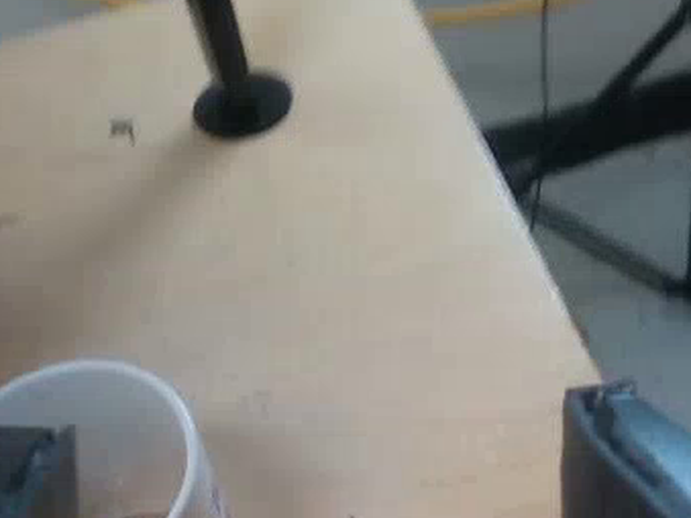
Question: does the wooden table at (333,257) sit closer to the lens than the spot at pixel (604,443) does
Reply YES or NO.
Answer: NO

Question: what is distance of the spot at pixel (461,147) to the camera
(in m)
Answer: 0.557 m

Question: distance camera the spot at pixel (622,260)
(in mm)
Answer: 1432 mm

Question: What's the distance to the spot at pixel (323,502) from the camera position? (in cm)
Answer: 44.6 cm

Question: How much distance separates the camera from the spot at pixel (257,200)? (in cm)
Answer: 55.4 cm

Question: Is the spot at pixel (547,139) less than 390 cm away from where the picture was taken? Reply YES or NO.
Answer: YES

